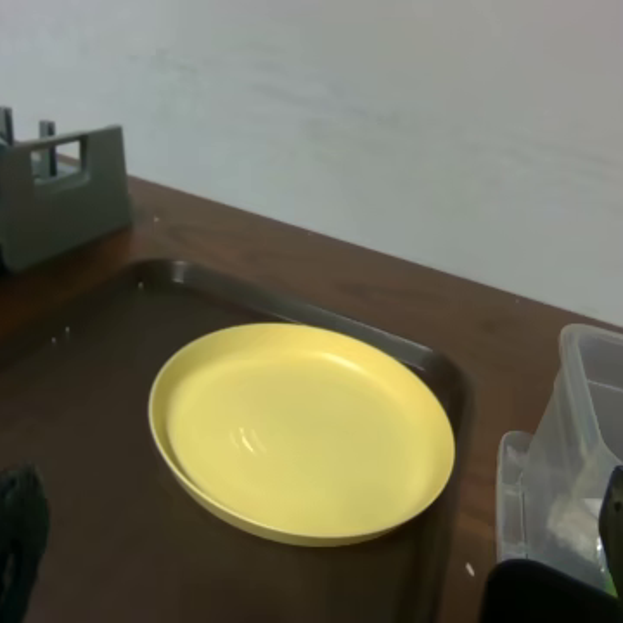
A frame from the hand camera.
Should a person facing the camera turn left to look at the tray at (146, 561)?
No

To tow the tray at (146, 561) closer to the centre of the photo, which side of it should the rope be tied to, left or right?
Right

